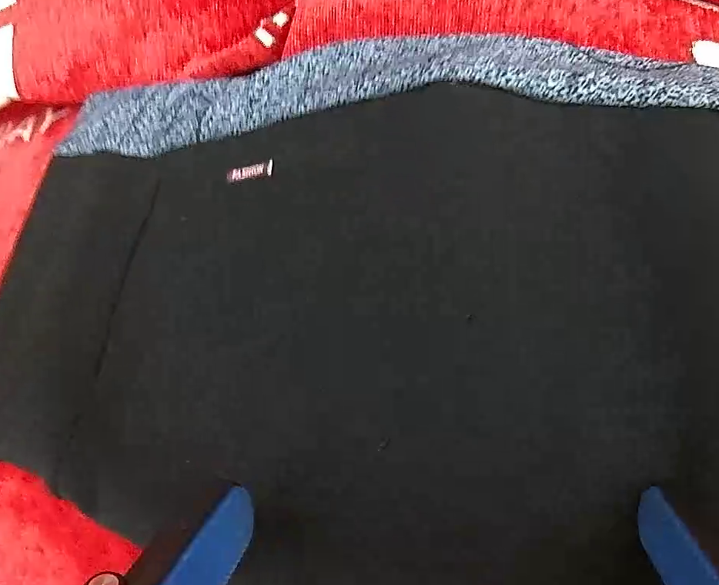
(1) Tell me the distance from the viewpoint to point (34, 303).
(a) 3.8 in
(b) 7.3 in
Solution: b
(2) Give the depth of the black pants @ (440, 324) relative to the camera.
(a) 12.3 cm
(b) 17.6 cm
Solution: a
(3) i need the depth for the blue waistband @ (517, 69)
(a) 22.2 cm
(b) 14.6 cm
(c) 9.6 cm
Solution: b
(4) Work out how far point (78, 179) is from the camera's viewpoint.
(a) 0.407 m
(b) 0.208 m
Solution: b
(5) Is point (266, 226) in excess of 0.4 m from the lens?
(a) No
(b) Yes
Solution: a
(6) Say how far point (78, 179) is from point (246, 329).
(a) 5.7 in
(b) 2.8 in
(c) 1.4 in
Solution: a
